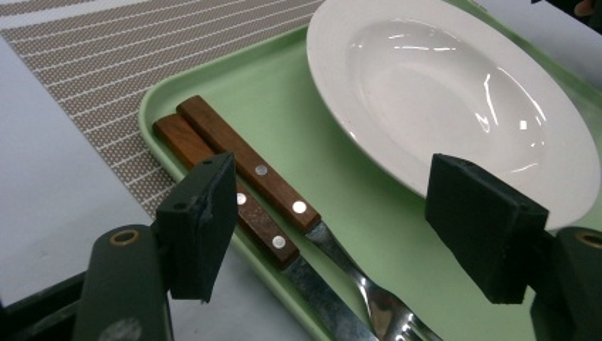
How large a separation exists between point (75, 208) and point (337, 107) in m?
0.135

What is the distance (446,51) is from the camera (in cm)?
26.1

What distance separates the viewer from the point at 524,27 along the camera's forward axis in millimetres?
386

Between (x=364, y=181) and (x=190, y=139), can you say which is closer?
(x=190, y=139)

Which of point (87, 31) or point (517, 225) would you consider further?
point (87, 31)

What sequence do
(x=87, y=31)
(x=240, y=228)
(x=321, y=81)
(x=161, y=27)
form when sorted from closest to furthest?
(x=240, y=228), (x=321, y=81), (x=87, y=31), (x=161, y=27)

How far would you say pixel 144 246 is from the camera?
6.4 centimetres

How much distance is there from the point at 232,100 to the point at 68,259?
0.385 ft

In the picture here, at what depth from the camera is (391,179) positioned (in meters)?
0.193

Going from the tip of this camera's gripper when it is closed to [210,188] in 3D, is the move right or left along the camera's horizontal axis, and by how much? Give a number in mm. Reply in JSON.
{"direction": "left", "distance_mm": 33}

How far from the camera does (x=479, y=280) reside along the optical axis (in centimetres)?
7.9

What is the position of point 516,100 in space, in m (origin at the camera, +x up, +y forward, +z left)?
(0.056, 0.242, -0.170)

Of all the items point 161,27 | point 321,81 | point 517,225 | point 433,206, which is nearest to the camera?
point 517,225

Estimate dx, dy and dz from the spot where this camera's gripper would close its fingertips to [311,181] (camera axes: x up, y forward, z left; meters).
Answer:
(-0.004, 0.066, 0.004)

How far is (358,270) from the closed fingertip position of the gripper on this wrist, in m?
0.067

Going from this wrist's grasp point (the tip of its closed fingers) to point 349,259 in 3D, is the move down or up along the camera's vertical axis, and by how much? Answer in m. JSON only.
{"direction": "down", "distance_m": 0.043}

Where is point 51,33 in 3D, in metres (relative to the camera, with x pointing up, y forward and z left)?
(0.084, 0.186, 0.152)

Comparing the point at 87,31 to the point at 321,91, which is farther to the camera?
the point at 87,31

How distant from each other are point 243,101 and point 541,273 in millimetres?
170

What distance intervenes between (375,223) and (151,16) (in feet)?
0.685

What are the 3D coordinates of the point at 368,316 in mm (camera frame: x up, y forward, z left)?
(-69, 145, -32)

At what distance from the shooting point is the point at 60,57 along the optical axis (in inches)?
7.03

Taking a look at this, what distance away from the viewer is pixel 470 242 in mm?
83

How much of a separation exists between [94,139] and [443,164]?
0.538ft

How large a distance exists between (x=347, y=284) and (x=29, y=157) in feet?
0.538

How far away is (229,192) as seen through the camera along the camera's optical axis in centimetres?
9.3

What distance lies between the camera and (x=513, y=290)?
0.074 metres
